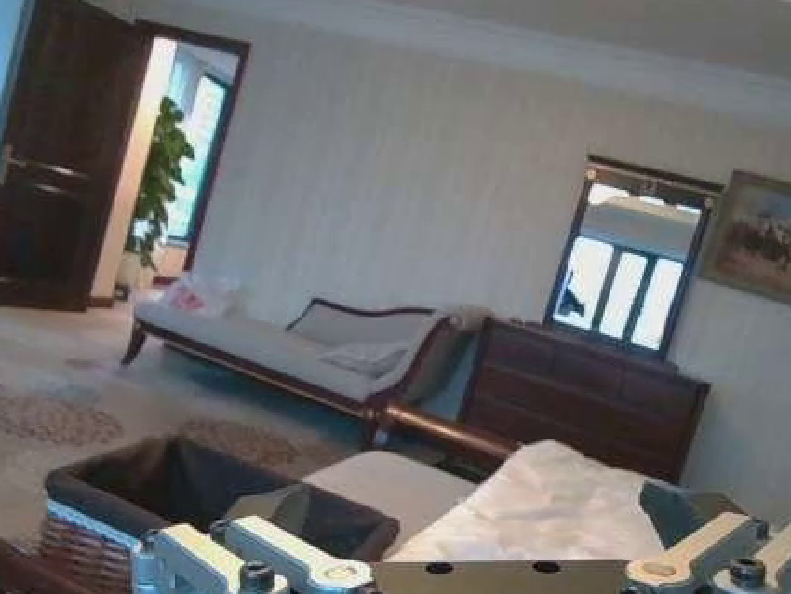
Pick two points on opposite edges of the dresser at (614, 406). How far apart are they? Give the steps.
Physical size ≈ 147.9 cm
Edges: (475, 369), (695, 428)
Size in pixels = sqrt((695 - 475)^2 + (428 - 369)^2) = 228 px
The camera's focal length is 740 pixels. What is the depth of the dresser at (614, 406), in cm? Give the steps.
Distance from the camera = focal length * physical size / size in pixels = 740 * 147.9 / 228 = 480.0 cm
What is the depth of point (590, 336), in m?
5.44
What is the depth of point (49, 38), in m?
5.61
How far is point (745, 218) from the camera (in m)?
5.23
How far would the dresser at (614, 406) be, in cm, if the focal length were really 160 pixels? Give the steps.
Distance from the camera = focal length * physical size / size in pixels = 160 * 147.9 / 228 = 103.8 cm
